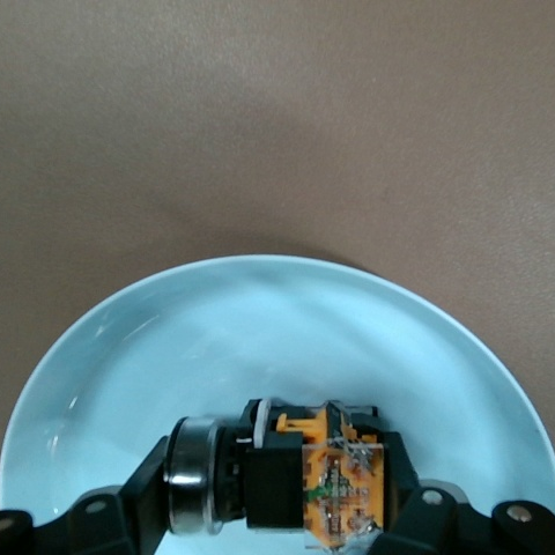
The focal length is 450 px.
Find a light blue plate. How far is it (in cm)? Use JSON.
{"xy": [207, 335], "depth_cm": 15.2}
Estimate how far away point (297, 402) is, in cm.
15.3
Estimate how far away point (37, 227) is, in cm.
15.2
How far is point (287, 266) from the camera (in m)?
0.13
